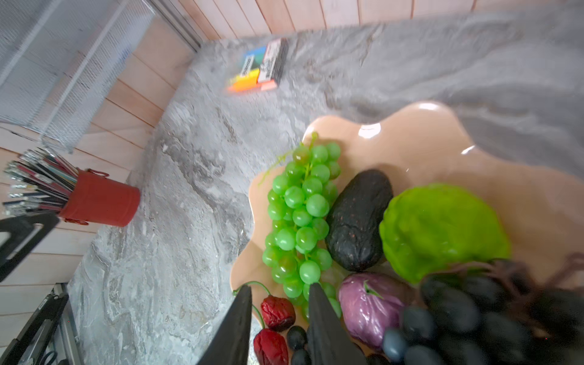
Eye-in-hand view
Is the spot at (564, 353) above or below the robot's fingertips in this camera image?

below

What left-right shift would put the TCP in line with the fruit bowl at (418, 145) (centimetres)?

right: 12.6 centimetres

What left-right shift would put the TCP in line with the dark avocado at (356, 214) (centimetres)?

right: 6.5 centimetres

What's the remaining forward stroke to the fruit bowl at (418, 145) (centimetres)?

12.0 centimetres

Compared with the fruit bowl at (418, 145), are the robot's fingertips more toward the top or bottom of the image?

bottom

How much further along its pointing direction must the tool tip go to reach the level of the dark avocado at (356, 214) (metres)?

0.086 metres

